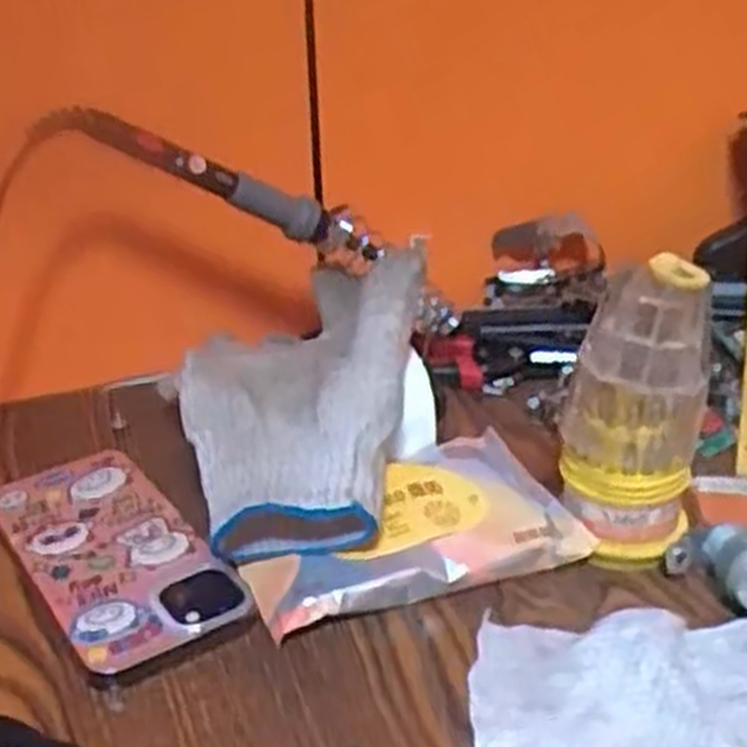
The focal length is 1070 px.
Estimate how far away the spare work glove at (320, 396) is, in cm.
48.3
